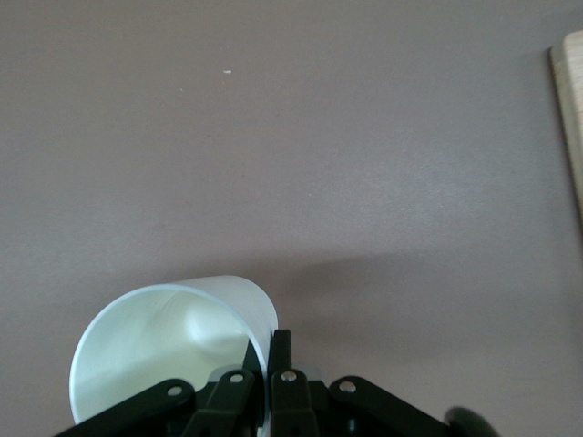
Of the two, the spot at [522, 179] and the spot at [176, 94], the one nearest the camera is the spot at [522, 179].
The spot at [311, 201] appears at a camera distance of 259 mm.
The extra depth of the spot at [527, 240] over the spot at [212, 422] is 150 mm.
